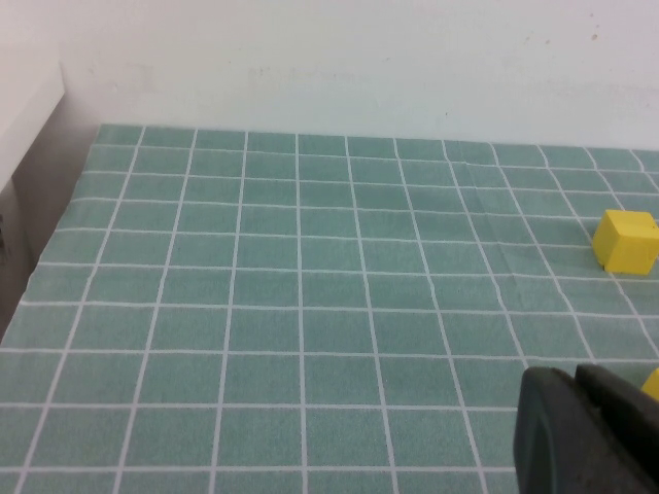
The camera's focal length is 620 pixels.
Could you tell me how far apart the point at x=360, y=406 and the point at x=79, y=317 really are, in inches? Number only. 7.8
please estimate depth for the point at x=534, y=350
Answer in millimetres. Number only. 437
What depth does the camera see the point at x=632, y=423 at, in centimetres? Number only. 9.3
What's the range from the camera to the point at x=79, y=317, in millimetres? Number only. 424
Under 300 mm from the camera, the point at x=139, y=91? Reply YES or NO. NO
